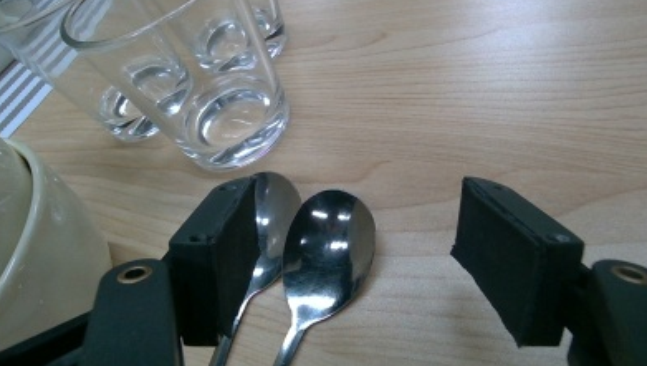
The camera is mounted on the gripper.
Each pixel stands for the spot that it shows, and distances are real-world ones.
[request] Give me the direct distance from pixel <268, 153> to pixel <320, 60>.
[reply] 7.3 centimetres.
[request] Camera-to-pixel <268, 153> range?
[reply] 19.1 centimetres.
[request] What's the z-distance of pixel <323, 184> from the camera?
[reply] 17.0 centimetres.
[request] Would you say pixel <426, 100> sits under 10 centimetres away from the camera?
[reply] No.
[request] Out of pixel <411, 235> and pixel <320, 60>, which one is the farther away?
[reply] Pixel <320, 60>.
[request] Quick one: depth of pixel <510, 212>?
[reply] 8.0 centimetres.
[request] Is pixel <290, 307> less than 30 centimetres from the camera?
[reply] Yes.
